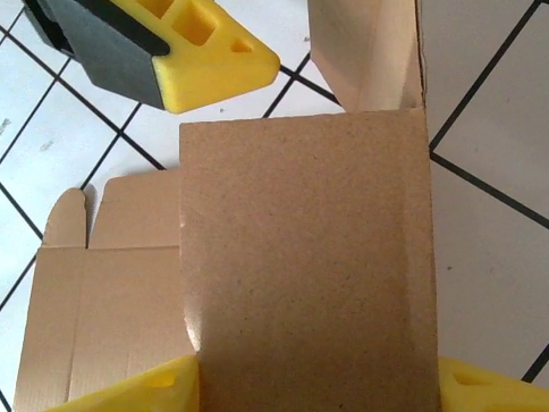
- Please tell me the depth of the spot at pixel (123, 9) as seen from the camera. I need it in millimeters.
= 122
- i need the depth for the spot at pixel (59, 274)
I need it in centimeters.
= 33.1
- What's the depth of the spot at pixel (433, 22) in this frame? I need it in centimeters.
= 25.0
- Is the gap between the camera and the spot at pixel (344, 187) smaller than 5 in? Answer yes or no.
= Yes.
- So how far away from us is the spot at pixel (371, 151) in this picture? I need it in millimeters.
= 85
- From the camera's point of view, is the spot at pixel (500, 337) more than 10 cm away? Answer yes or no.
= Yes.
